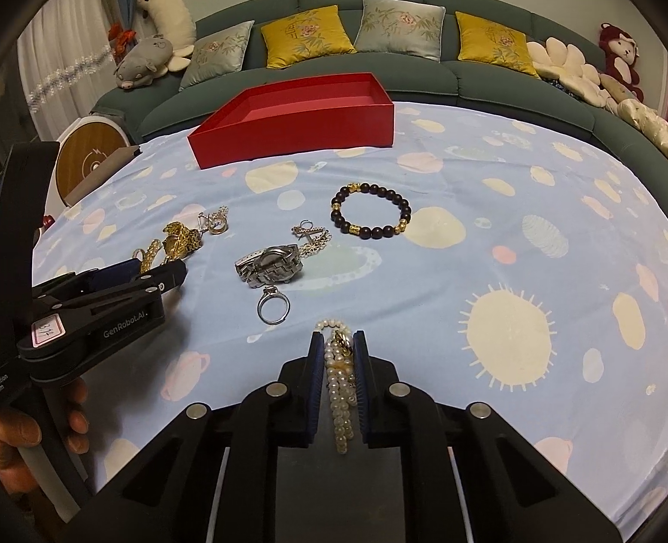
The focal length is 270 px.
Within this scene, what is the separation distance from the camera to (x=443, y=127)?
294 millimetres

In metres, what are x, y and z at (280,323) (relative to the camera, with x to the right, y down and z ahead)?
(-0.030, 0.029, 0.146)

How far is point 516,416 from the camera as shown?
9.4 cm

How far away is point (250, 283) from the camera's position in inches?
6.32

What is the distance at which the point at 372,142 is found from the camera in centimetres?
25.9

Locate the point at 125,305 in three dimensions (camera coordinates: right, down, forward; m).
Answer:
(-0.095, 0.016, 0.092)

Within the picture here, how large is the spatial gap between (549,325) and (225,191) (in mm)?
289

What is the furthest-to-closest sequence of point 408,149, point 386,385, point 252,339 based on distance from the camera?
point 408,149 → point 252,339 → point 386,385

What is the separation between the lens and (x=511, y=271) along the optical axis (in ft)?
0.48

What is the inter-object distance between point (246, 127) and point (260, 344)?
0.751 ft

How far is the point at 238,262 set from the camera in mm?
167

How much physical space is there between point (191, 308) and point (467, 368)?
17.0 centimetres

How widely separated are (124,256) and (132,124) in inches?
49.10

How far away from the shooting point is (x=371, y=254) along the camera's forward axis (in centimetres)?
16.9

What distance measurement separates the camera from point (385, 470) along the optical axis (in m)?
0.09

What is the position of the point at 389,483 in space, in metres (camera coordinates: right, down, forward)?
(0.024, 0.093, 0.087)

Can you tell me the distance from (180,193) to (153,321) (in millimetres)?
208

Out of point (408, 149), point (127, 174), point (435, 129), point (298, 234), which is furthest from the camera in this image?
point (127, 174)

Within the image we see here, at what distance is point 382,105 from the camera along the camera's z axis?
225mm

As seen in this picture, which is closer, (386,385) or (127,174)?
(386,385)

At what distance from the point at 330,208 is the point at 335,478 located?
18.1 centimetres

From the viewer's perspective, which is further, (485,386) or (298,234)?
(298,234)

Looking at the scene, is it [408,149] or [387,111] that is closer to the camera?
[387,111]
